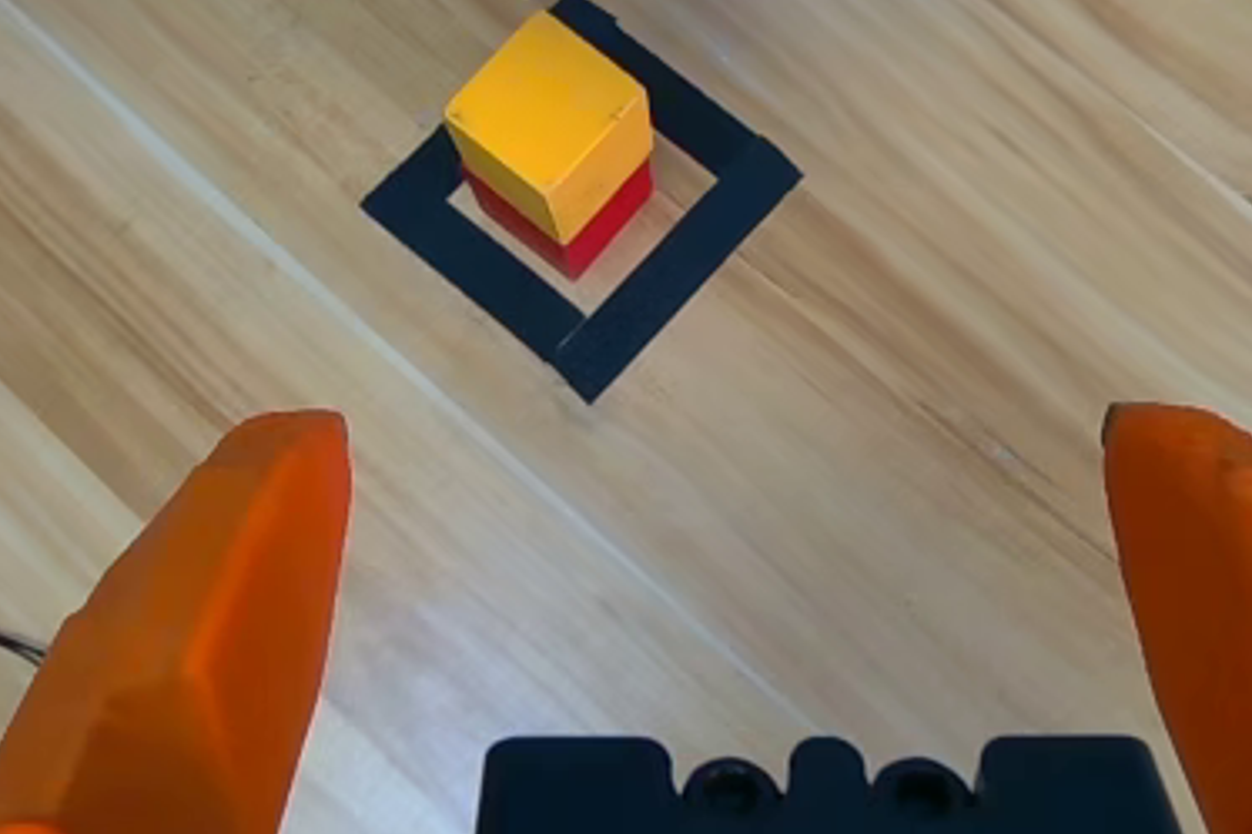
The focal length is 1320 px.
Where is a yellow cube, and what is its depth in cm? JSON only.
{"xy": [554, 132], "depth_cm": 34.8}
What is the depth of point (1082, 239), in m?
0.419
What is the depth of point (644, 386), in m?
0.412
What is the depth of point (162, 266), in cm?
42.4
